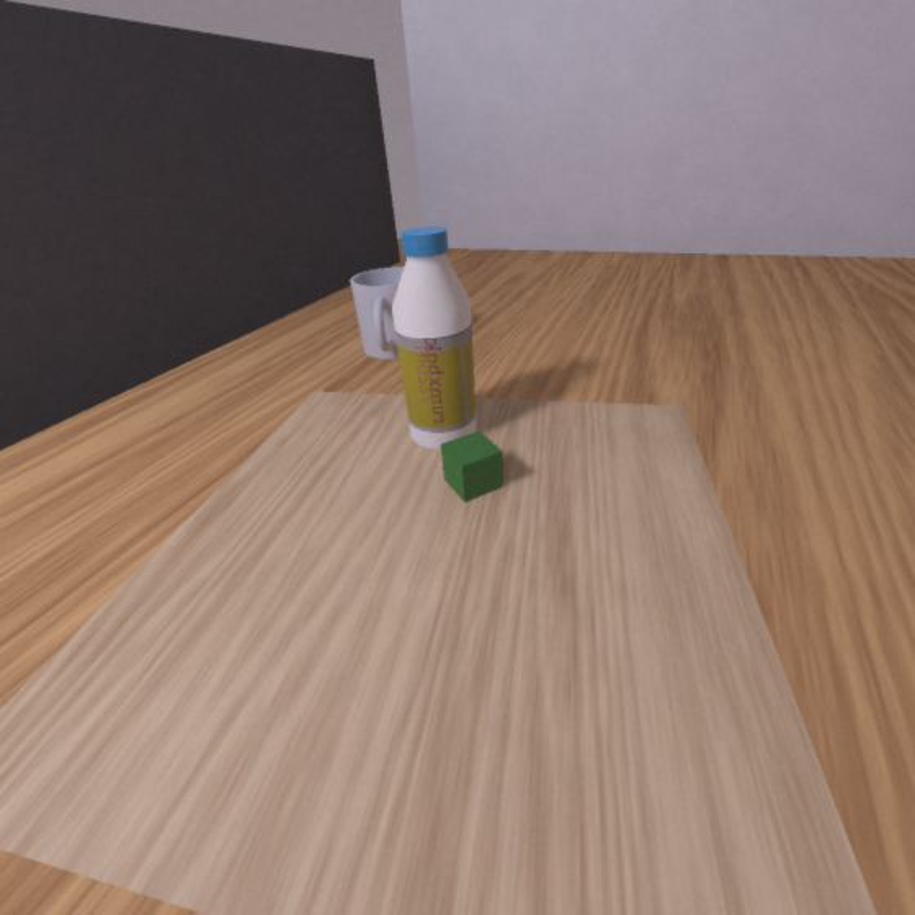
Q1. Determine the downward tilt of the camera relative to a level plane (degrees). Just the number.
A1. 35

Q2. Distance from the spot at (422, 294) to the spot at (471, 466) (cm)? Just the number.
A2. 12

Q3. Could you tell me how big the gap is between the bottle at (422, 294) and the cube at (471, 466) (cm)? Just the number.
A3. 3

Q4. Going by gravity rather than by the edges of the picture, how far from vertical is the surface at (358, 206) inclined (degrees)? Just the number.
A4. 0

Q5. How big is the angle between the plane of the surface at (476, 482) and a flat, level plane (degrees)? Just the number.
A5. 90

